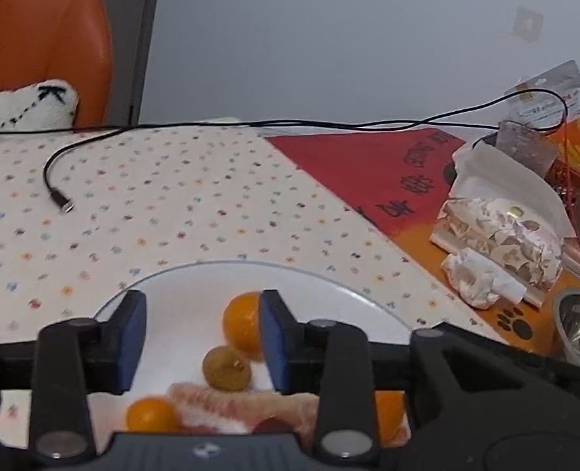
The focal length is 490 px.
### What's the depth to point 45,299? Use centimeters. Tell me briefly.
The camera is 27.8 centimetres from point 45,299.

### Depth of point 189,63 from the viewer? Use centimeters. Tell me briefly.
Looks like 150.2 centimetres.

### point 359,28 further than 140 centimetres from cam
no

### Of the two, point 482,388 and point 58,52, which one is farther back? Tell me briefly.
Point 58,52 is the more distant one.

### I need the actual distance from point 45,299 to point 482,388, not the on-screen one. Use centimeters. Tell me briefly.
They're about 26.9 centimetres apart.

